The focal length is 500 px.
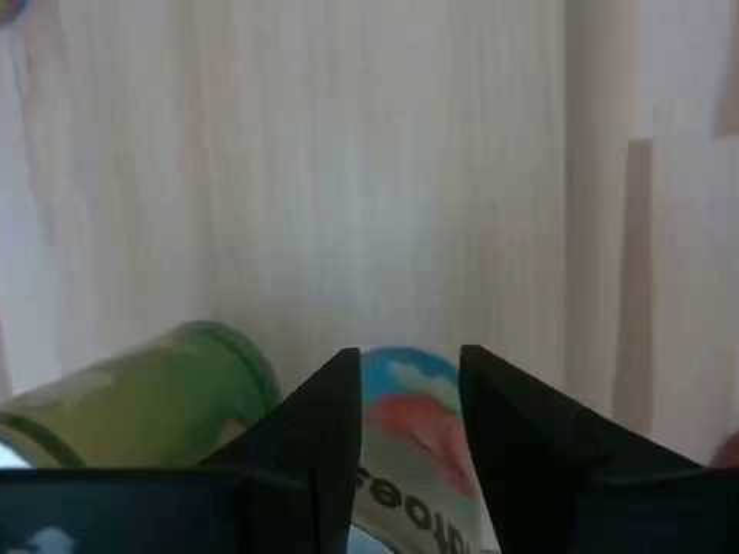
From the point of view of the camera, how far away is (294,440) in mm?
65

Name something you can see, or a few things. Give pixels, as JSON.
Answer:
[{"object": "tomato can", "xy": [407, 448]}]

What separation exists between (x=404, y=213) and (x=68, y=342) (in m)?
0.223

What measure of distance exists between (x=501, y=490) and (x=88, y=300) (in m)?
0.278

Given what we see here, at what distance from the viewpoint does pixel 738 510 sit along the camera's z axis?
0.119ft

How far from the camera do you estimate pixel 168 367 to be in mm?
188

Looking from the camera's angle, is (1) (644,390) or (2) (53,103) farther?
(2) (53,103)

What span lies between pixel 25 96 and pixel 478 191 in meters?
0.257

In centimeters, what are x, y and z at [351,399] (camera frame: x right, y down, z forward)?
(-0.3, 2.1, 8.6)

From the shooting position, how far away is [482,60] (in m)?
0.202

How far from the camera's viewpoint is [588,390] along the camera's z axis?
0.708 ft

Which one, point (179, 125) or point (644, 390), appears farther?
point (179, 125)

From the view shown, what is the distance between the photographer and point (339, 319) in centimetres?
24.0

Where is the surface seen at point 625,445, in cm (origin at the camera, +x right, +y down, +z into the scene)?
(3.2, 2.1, 6.3)

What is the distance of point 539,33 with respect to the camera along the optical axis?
0.643 ft

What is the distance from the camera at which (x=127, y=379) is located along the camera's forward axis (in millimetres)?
169

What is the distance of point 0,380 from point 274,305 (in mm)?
216

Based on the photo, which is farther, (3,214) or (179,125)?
(3,214)
